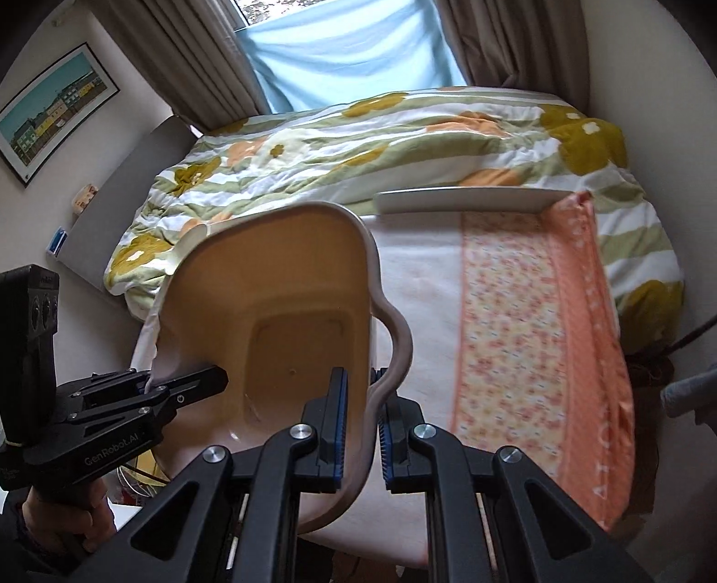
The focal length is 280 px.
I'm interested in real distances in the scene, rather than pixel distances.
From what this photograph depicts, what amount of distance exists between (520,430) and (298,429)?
209 millimetres

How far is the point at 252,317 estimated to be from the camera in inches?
7.38

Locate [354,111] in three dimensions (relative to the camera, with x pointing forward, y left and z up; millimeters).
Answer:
(951, 15, 714)

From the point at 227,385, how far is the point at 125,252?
109.8 centimetres

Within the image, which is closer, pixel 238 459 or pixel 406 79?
pixel 238 459

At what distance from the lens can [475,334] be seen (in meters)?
0.251

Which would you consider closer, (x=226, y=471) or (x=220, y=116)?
(x=226, y=471)

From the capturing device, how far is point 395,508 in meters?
0.188

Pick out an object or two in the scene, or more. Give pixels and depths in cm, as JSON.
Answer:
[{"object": "flowery quilt", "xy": [358, 140], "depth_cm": 86.2}, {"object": "flat white plate", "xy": [464, 200], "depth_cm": 31.6}]

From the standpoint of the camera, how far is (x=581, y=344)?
0.669 ft

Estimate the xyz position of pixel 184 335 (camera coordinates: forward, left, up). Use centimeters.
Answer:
(15.8, 11.4, -2.8)

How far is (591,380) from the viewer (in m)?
0.183

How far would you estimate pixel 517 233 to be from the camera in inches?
11.49

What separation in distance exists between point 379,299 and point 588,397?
0.771ft

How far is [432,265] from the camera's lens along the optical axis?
0.308 metres

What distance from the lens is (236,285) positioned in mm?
177

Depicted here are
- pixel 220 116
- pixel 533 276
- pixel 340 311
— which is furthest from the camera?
pixel 220 116

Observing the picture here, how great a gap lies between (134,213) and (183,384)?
4.556ft
